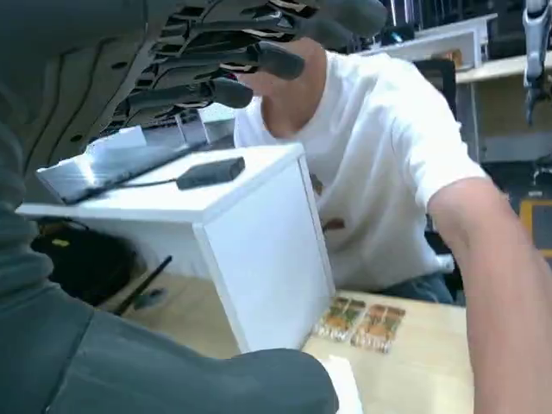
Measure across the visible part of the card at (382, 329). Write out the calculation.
Real span ≈ 4.6 cm
Edges: (362, 320), (394, 334)
Span in the image = √((394 − 362)² + (334 − 320)²) = 35 px
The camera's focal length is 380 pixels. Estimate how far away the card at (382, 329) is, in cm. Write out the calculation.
Depth = focal length × real span / span in the image = 380 × 4.6 / 35 = 49.9 cm
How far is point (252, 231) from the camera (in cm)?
42.0
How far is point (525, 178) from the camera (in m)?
2.466
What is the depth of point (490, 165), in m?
2.790
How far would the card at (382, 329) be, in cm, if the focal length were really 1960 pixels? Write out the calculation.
Depth = focal length × real span / span in the image = 1960 × 4.6 / 35 = 257.6 cm
